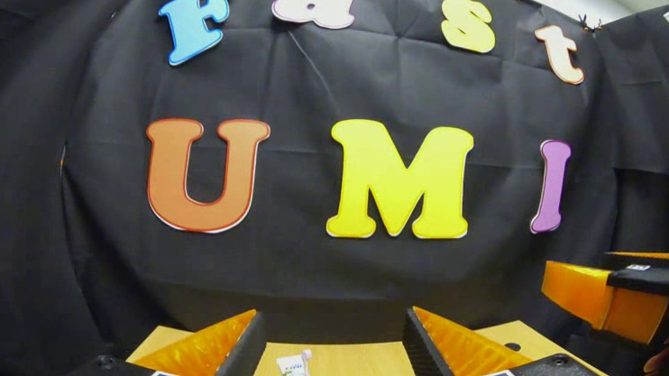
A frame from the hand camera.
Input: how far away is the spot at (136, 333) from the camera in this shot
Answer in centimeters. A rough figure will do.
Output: Close to 64 cm.
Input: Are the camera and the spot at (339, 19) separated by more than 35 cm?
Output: yes
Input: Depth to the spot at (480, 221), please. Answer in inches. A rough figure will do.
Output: 27 in from the camera.
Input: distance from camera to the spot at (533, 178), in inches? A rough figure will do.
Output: About 25 in.
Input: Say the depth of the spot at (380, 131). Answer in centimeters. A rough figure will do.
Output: That's 68 cm.
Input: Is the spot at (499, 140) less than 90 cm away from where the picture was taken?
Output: yes
